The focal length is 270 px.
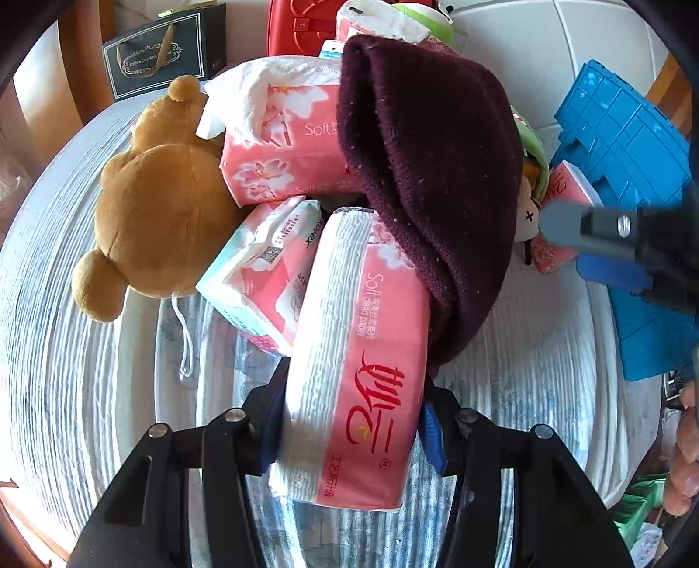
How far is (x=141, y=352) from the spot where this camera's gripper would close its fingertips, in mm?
169

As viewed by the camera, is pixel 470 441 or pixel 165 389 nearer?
pixel 470 441

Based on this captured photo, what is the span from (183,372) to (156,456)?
13.7 cm

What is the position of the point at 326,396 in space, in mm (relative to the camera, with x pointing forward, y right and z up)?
(84, -7, -34)

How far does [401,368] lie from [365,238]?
0.168 ft

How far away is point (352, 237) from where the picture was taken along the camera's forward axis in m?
0.104

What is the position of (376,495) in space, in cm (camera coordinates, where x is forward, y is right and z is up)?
(7.3, 1.0, -7.0)

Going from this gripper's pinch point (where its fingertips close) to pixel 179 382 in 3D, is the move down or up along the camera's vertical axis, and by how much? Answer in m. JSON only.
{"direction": "down", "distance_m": 0.032}

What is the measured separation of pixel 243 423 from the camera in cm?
6.9

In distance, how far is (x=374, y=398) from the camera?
3.29 inches

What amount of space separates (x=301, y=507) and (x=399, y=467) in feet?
0.395

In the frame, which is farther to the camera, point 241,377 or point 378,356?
point 241,377

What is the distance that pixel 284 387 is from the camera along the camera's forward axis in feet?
0.300

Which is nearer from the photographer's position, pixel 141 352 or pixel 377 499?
pixel 377 499

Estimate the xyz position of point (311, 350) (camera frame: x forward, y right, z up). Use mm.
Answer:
(90, -12, -20)

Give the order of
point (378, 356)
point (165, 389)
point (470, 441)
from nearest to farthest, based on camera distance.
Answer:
point (470, 441)
point (378, 356)
point (165, 389)

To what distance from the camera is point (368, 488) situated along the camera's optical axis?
74 millimetres

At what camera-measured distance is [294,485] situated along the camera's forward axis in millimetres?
74

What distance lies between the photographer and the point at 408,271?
100 millimetres

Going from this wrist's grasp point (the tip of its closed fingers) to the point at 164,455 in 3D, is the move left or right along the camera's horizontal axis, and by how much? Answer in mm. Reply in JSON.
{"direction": "left", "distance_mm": 50}

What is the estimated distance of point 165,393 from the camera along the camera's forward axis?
159mm

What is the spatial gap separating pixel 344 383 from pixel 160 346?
0.172 meters

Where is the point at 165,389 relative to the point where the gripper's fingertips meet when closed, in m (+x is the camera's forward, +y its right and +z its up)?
(0.029, -0.137, -0.039)

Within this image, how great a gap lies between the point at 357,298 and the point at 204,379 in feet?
0.464

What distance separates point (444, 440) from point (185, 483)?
3.11 inches

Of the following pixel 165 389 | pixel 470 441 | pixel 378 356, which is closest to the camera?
pixel 470 441

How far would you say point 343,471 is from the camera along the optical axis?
7.6cm
